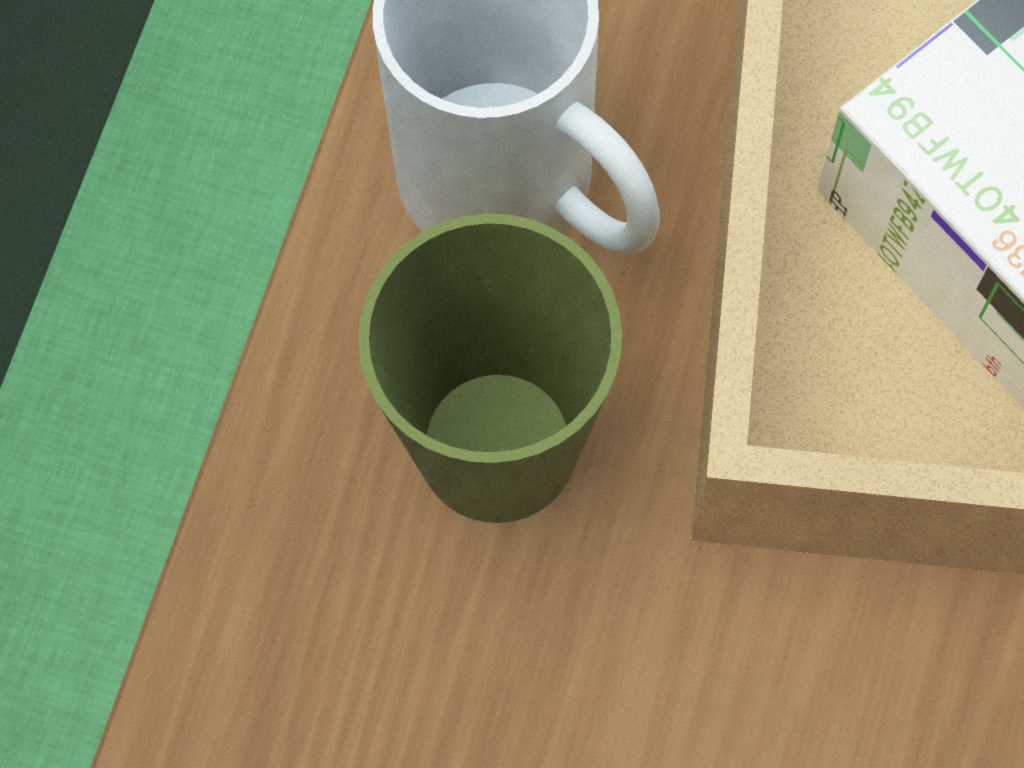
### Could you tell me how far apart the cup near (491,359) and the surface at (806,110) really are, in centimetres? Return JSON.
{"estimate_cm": 14.2}

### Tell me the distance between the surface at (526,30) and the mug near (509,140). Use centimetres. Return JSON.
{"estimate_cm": 7.7}

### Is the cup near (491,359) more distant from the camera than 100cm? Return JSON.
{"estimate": false}

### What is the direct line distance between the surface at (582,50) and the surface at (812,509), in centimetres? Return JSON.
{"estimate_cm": 15.2}

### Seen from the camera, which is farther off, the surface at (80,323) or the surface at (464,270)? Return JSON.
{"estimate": "surface at (80,323)"}

